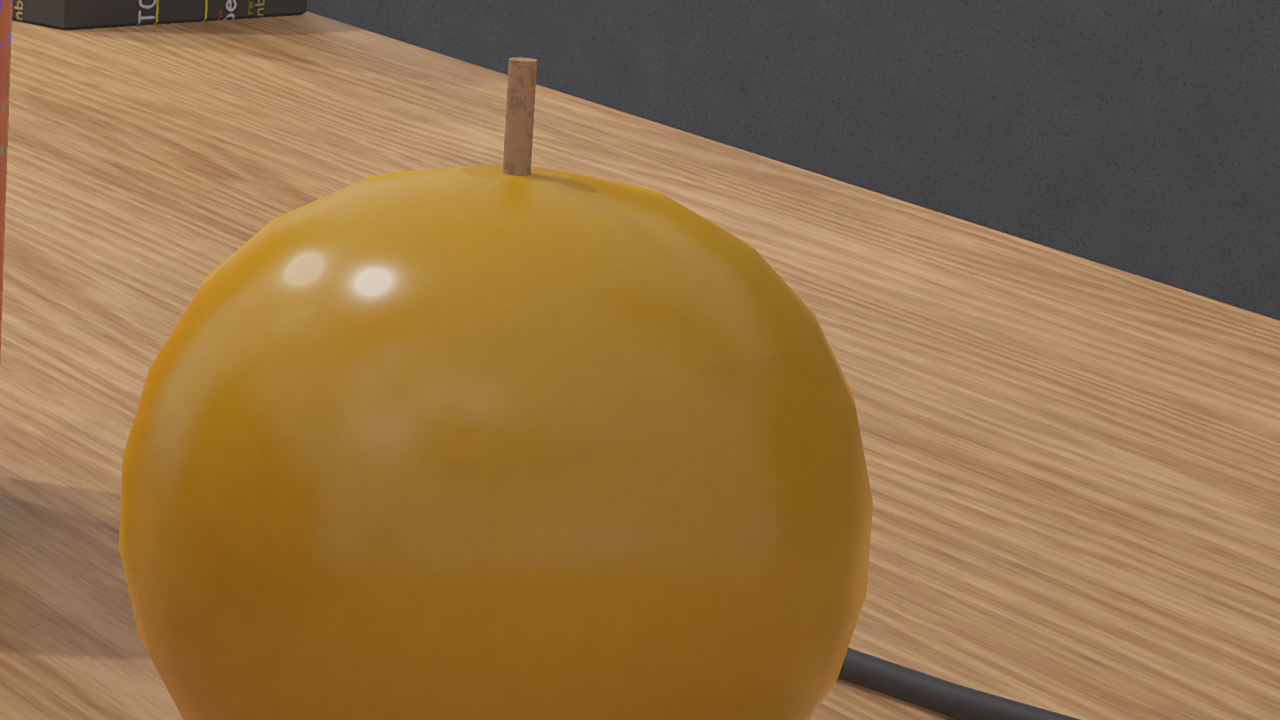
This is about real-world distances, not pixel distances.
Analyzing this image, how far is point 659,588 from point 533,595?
0.011 m

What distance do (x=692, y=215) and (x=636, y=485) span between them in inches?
1.38

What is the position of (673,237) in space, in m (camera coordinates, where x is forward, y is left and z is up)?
(0.396, -0.003, 0.011)

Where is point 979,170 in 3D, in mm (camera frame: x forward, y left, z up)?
(3943, -293, 164)

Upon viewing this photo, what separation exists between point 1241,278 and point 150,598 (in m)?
3.422

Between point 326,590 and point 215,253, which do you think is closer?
point 326,590

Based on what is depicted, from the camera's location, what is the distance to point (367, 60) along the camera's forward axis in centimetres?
93.6

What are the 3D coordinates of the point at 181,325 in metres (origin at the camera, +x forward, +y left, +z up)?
(0.401, 0.040, 0.003)

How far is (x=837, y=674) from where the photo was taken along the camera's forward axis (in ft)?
1.336

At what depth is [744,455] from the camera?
385 mm

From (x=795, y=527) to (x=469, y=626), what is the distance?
0.030 m

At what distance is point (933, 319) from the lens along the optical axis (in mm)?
688

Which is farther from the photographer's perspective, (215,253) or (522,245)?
(215,253)

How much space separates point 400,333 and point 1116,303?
34.3cm

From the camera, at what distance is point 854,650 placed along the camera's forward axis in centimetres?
48.0

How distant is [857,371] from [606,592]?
0.269 meters

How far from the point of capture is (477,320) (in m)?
0.382

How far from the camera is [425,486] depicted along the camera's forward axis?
37.7 cm

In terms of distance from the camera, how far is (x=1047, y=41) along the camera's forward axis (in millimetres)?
3880

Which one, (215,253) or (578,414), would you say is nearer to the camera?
(578,414)

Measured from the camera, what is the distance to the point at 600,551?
378 mm
